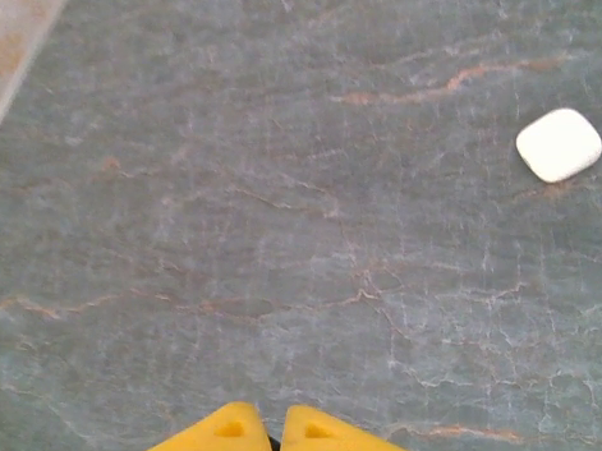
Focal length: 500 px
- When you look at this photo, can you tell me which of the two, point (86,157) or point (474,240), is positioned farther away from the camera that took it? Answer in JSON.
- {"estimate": "point (86,157)"}
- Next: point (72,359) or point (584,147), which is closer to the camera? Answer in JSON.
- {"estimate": "point (584,147)"}
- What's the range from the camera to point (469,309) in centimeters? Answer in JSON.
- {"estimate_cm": 34.1}
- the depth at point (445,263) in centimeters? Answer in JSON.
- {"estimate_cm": 35.5}
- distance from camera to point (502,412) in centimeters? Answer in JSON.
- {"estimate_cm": 31.6}
